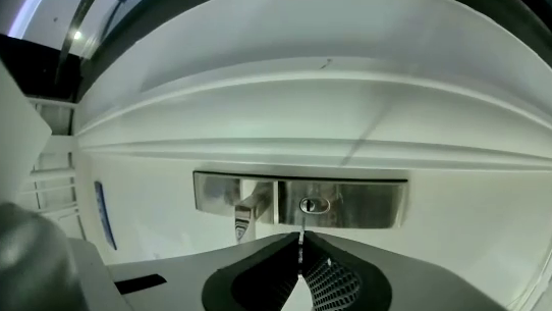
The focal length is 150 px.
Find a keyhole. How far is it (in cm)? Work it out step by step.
Location: (313, 204)
Endpoints: (299, 205), (329, 205)
Span in the image = 329 - 299 = 30 px
Real span ~ 3.9 cm
Depth = focal length * real span / span in the image = 150 * 3.9 / 30 = 19.5 cm
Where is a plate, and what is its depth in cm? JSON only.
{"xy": [361, 203], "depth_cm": 18.5}
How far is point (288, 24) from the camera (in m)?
0.163
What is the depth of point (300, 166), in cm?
19.7
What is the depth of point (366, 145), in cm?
15.8
